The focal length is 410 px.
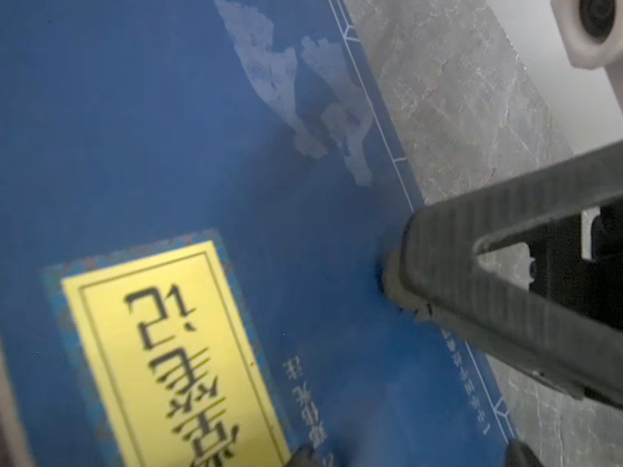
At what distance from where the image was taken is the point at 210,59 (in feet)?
0.41

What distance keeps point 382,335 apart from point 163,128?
0.266ft

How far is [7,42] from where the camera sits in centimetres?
9.8

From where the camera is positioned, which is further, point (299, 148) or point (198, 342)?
point (299, 148)

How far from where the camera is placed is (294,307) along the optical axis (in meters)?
0.12

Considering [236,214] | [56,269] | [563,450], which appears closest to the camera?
[56,269]

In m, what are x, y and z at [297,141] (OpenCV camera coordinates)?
(-0.003, -0.027, 0.134)

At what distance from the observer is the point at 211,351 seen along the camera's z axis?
103 mm

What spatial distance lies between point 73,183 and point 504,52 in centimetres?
28.0

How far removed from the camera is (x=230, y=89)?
12.5 cm

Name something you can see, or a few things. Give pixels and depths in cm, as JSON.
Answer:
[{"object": "yellow label", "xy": [168, 349], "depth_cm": 9.8}]

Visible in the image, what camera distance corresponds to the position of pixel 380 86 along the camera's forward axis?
179 millimetres

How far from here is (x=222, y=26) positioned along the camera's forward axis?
0.426 ft

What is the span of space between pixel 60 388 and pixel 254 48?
0.10m

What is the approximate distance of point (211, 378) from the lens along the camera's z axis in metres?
0.10

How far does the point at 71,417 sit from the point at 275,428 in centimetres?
4.1

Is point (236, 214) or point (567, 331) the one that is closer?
point (567, 331)

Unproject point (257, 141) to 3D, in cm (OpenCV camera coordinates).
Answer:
(-1.4, -2.5, 12.5)
